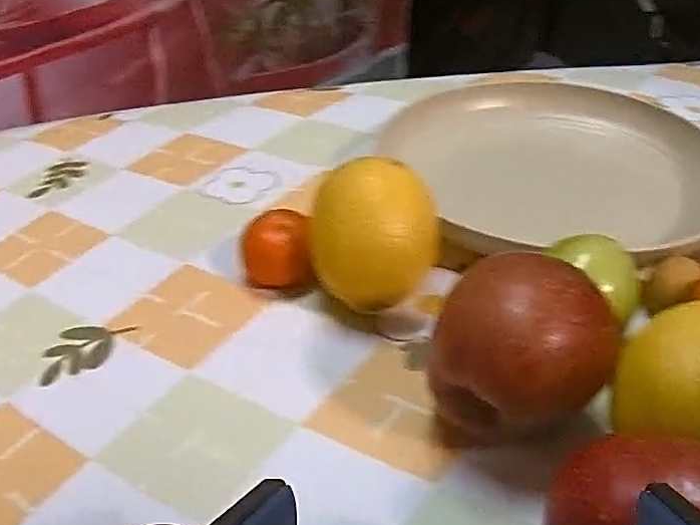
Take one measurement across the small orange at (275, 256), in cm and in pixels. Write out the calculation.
Real size ≈ 3.7 cm
Edges: (270, 208), (280, 292)
Size in pixels = √((280 − 270)² + (292 − 208)²) = 85 px
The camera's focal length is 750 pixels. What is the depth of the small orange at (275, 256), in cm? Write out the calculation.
Distance from the camera = focal length × real size / size in pixels = 750 × 3.7 / 85 = 32.6 cm
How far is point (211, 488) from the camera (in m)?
0.240
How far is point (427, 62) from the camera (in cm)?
150.2
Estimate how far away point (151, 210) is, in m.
0.376
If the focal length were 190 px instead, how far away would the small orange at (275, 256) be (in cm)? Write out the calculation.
Distance from the camera = focal length × real size / size in pixels = 190 × 3.7 / 85 = 8.3 cm
